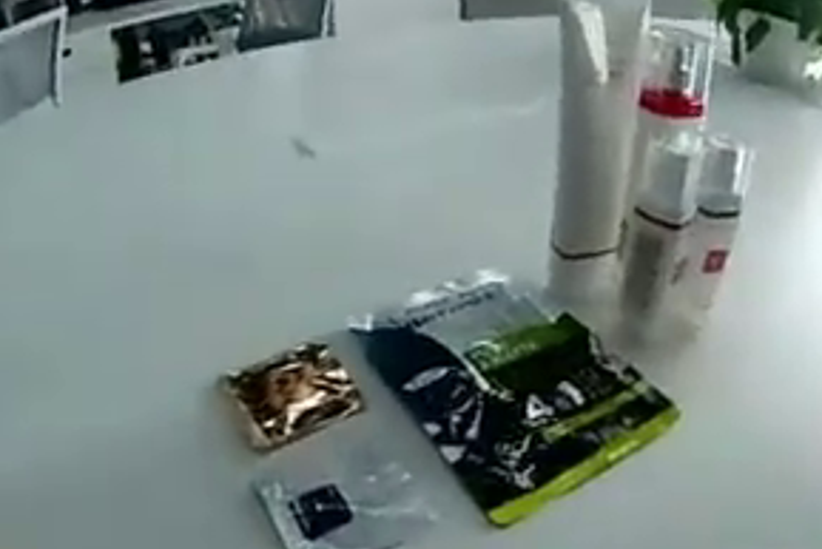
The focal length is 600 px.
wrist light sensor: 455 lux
Check whether the width of the small gold-brown sachet at (297, 393) is under 3 centimetres.
Answer: No.
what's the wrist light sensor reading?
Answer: 455 lux
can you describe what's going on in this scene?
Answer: a few packets and a group of white tubes and bottles with clear caps are sitting on a pale table. the packets include a shiny gold one, a clear and white one with a dark square, and a bigger dark and green one. there's a leafy plant at the top right and what look like chairs behind the table.
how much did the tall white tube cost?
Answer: can't tell from the photo
